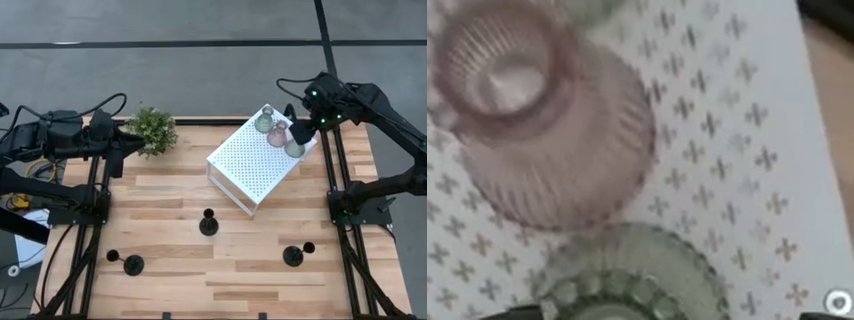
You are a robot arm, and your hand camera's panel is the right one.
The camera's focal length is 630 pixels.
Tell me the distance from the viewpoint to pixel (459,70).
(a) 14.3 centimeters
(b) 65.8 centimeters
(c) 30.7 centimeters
(a) 14.3 centimeters

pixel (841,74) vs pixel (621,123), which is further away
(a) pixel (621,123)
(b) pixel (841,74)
(b) pixel (841,74)

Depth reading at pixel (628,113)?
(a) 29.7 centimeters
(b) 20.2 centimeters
(b) 20.2 centimeters

